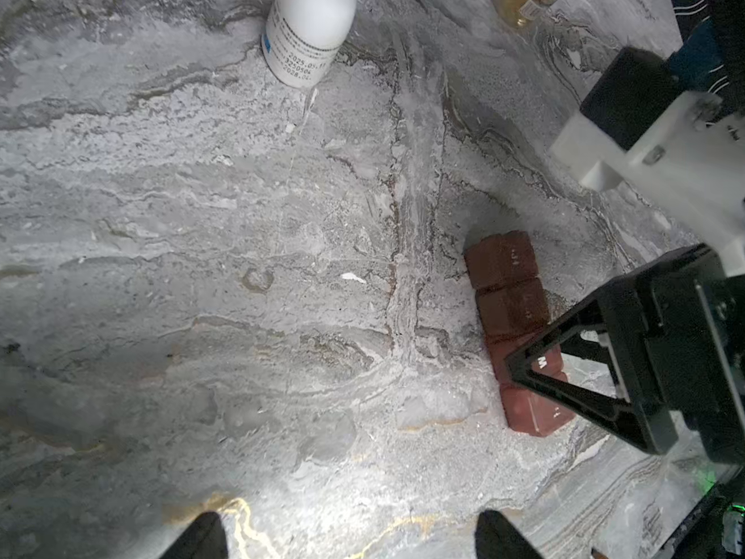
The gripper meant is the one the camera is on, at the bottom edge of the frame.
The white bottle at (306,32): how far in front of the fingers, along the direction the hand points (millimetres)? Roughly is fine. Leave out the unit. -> 144
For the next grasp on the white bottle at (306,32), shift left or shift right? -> left
